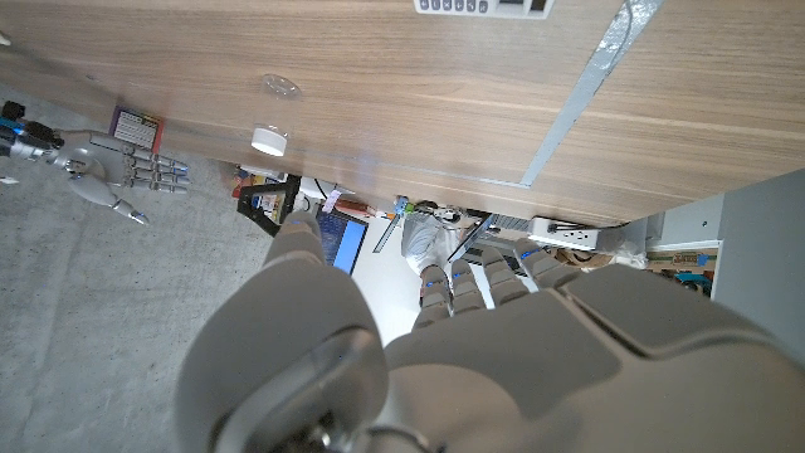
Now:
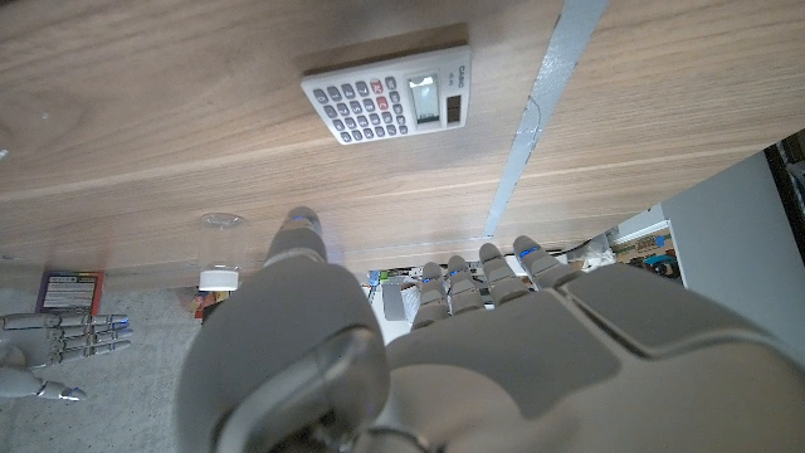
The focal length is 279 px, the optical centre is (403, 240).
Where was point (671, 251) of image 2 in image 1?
[709, 272]
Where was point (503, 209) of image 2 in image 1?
[551, 152]
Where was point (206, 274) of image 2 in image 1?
[260, 131]
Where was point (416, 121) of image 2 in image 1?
[499, 2]
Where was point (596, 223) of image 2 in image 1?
[642, 201]
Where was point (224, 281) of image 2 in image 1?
[274, 142]
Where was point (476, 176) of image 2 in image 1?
[536, 98]
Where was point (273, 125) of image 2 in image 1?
out of view
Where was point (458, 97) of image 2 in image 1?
out of view
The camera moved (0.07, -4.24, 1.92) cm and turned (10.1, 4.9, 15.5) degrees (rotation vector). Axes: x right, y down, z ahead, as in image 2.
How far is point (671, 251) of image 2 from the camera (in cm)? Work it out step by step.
In image 1: (709, 272)
Lens distortion: small
Without the rotation = (709, 272) rotated by (-10.1, -4.9, -15.5) degrees = (667, 243)
Shift in y = 243 - 251 = -8 px, too small to triangulate
Depth by eye ~ 139.8 cm
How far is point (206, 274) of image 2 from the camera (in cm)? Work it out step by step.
In image 1: (260, 131)
Lens distortion: small, but non-square pixels can throw off triangulation
Depth by eye ~ 30.8 cm
